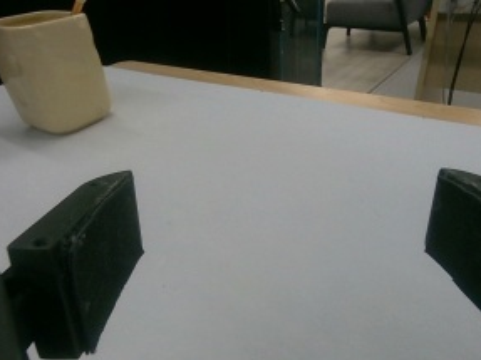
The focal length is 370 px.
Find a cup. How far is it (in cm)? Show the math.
Pixel: (49, 72)
Opposite edges: (4, 84), (97, 55)
Size in the image = sqrt((97 - 4)**2 + (84 - 55)**2) = 97 px
True size ~ 9.9 cm
Depth = focal length * true size / size in the image = 370 * 9.9 / 97 = 37.8 cm
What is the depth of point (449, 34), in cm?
132.7
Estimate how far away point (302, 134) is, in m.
0.365
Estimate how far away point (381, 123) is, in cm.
37.7
